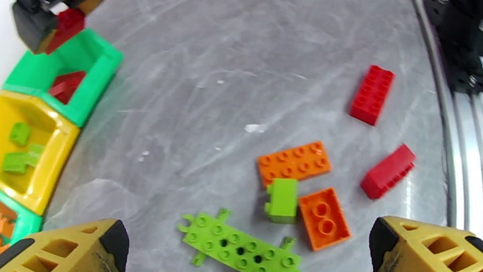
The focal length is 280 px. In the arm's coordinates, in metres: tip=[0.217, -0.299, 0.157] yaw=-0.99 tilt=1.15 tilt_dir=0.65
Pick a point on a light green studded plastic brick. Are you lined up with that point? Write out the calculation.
Light green studded plastic brick: pixel (272, 265)
Where the gripper would land, going straight down: (278, 263)
Gap right in the picture: about -0.005 m
Gap up in the picture: about -0.002 m
Picture right, in the arm's axes = (cos(yaw), sin(yaw)) = (cos(-0.99), sin(-0.99)) = (0.549, -0.836)
Picture up, in the arm's axes = (-sin(yaw), cos(yaw)) = (0.836, 0.549)
Move = gap right * picture right + gap up * picture up = -0.005 * (0.549, -0.836) + (-0.002) * (0.836, 0.549) = (-0.004, 0.003) m
Target = tip + move = (0.217, -0.299) + (-0.004, 0.003) = (0.213, -0.296) m
Distance to move = sqrt((-0.004)^2 + 0.003^2) = 0.005 m
Lined up (within 0.02 m)? 0.005 < 0.02, so yes
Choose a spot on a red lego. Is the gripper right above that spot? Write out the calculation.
Red lego: pixel (396, 165)
Where the gripper would land, going straight down: (278, 263)
Gap right in the picture: about 0.107 m
Gap up in the picture: about 0.068 m
Picture right, in the arm's axes = (cos(yaw), sin(yaw)) = (cos(-0.99), sin(-0.99)) = (0.549, -0.836)
Picture up, in the arm's axes = (-sin(yaw), cos(yaw)) = (0.836, 0.549)
Move = gap right * picture right + gap up * picture up = 0.107 * (0.549, -0.836) + 0.068 * (0.836, 0.549) = (0.116, -0.052) m
Target = tip + move = (0.217, -0.299) + (0.116, -0.052) = (0.333, -0.351) m
Distance to move = sqrt(0.116^2 + (-0.052)^2) = 0.127 m
Lined up (within 0.02 m)? 0.127 >= 0.02, so no
